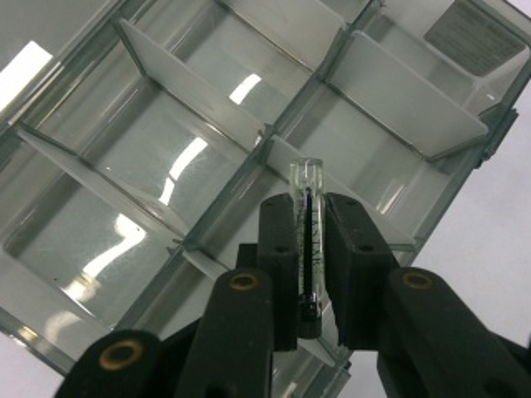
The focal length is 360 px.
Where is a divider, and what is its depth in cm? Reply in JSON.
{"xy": [372, 78], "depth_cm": 14.2}
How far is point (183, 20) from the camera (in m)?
0.16
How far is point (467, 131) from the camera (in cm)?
13.3
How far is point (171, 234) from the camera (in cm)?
14.8
